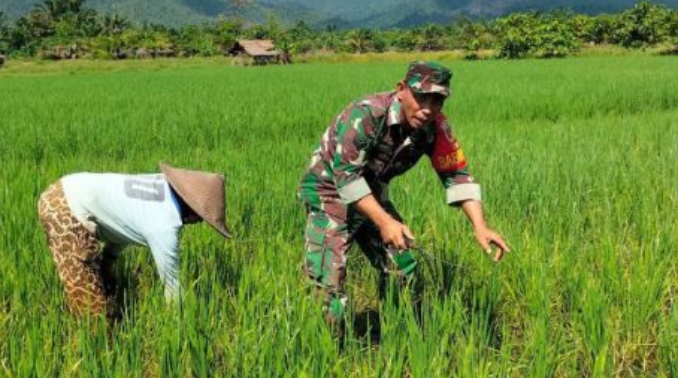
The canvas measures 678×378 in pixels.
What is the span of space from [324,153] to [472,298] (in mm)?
842

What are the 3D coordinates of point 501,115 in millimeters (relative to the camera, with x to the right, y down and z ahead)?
(2517, -1152, 10903)

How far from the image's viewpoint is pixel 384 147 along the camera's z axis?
264 centimetres

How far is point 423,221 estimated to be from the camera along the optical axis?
415 centimetres

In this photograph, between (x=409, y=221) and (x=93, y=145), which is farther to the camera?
(x=93, y=145)

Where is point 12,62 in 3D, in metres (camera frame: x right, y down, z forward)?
(-21.95, -8.55, 43.42)

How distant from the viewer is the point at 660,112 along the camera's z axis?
1039 centimetres

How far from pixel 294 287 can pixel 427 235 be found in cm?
139

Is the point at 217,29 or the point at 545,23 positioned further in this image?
the point at 217,29

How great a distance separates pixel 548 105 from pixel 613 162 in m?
6.42

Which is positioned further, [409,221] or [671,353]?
[409,221]

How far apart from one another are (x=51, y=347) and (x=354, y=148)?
1.34 metres

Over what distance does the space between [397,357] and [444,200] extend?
2.53 m

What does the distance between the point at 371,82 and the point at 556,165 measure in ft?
43.9

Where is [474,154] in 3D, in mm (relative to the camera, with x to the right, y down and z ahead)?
(1249, -323, 6469)

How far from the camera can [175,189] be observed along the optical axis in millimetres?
2363

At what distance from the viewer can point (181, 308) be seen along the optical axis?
92.6 inches

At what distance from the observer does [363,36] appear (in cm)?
5970

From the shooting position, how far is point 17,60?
45.6 meters

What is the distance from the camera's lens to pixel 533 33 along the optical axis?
1490 inches

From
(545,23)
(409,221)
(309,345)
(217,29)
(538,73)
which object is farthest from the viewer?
(217,29)

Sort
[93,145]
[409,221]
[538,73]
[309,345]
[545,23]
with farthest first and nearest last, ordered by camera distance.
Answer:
[545,23] > [538,73] > [93,145] > [409,221] > [309,345]

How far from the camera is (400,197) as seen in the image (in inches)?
183
